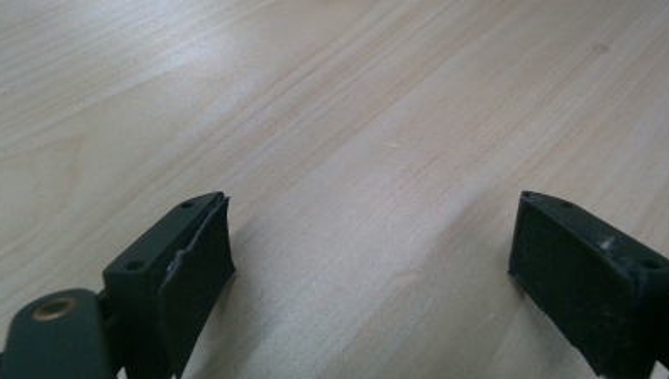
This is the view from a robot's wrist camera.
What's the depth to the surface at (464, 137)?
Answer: 12.8 centimeters
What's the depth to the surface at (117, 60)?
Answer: 14.4 centimeters
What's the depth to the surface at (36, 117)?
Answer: 13.1 centimeters
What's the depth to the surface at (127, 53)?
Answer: 14.5 centimeters
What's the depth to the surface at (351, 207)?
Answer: 11.5 centimeters
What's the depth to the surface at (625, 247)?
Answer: 6.1 centimeters
